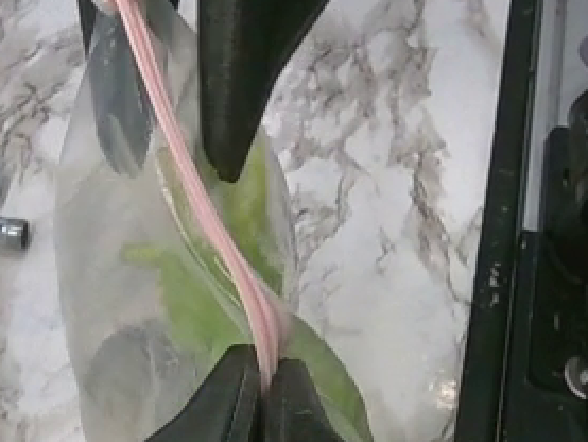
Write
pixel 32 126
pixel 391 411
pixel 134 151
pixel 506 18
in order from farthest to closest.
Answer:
pixel 506 18 → pixel 32 126 → pixel 391 411 → pixel 134 151

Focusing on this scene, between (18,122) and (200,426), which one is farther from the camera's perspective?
(18,122)

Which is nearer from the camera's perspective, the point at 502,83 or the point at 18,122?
the point at 18,122

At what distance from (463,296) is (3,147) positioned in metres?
0.320

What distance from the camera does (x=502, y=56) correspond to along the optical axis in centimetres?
64.4

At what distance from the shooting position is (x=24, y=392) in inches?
18.69

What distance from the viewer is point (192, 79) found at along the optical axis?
0.561 feet

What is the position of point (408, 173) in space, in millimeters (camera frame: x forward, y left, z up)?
(580, -79, 32)

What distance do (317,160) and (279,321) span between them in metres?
0.434

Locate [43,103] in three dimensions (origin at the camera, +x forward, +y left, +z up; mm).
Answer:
(583, 174, 81)

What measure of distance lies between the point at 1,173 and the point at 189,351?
0.409 metres

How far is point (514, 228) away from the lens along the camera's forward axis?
564 mm

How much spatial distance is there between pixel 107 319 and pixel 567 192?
422 mm

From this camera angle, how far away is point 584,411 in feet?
1.623

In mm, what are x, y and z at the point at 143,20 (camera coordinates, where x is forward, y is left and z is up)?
(160, 28, 38)

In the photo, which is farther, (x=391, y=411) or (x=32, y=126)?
(x=32, y=126)

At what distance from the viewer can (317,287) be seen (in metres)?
0.527

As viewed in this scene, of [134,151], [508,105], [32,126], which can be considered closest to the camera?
[134,151]

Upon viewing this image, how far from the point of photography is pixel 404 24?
65.2cm

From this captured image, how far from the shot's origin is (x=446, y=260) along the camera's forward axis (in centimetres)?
54.6

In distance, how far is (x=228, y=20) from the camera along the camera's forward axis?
15.8 cm

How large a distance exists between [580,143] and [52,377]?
12.93 inches

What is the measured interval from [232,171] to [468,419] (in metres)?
0.366
